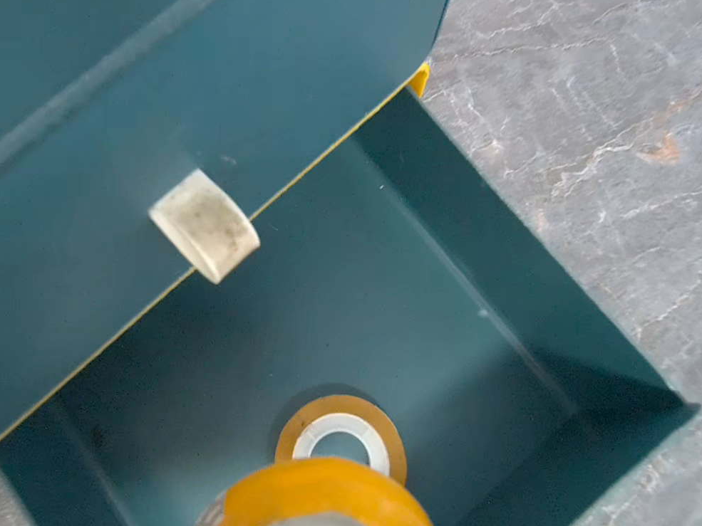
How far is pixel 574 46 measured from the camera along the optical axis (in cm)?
26.9

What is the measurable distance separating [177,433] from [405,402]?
0.100m

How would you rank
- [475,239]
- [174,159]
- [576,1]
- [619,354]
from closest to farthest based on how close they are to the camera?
[174,159] → [619,354] → [475,239] → [576,1]

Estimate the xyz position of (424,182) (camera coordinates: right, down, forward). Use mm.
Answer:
(29, -29, 207)

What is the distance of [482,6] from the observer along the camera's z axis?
0.896 feet

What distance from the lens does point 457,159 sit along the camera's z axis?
177 millimetres

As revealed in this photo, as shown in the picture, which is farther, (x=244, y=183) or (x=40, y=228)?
(x=244, y=183)

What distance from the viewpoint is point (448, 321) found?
0.720ft

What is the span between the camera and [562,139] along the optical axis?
0.252 meters

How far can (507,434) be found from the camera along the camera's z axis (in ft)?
0.677

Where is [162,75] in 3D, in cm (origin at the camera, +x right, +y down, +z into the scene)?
(-3.1, -2.8, 7.8)

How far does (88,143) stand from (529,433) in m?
0.197

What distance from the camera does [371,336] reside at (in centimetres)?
21.5

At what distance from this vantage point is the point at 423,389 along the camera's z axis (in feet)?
0.688

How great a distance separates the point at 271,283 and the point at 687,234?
0.630ft

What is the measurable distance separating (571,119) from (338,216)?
0.123m

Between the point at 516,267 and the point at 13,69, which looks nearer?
the point at 13,69
